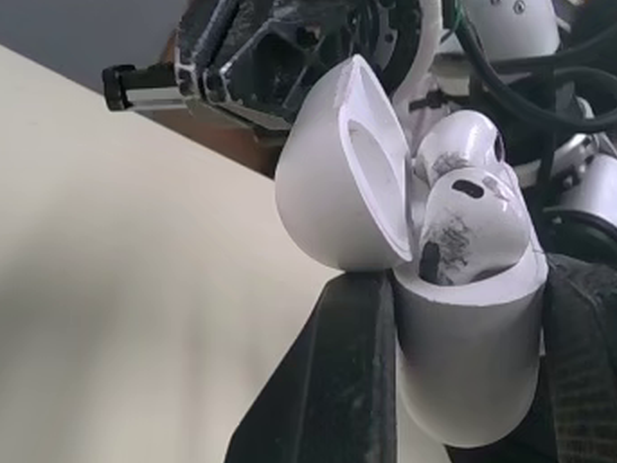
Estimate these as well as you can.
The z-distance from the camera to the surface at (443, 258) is 8.9 cm.
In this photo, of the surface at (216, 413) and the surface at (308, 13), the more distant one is the surface at (216, 413).
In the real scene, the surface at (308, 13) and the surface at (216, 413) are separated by 20.8 cm, point to point.
